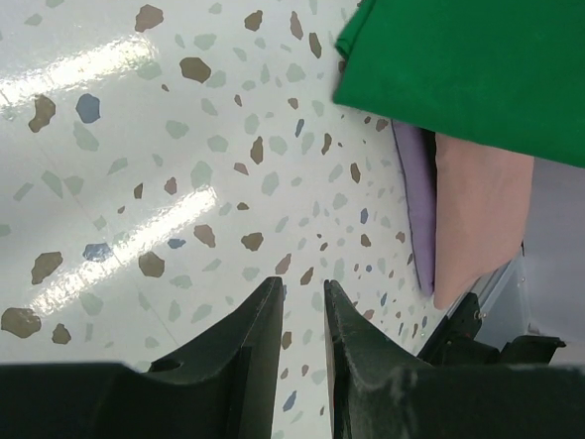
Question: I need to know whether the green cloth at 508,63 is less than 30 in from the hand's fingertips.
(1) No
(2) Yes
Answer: 2

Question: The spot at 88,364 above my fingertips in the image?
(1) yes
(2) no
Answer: 2

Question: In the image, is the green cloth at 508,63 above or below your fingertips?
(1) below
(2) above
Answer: 2

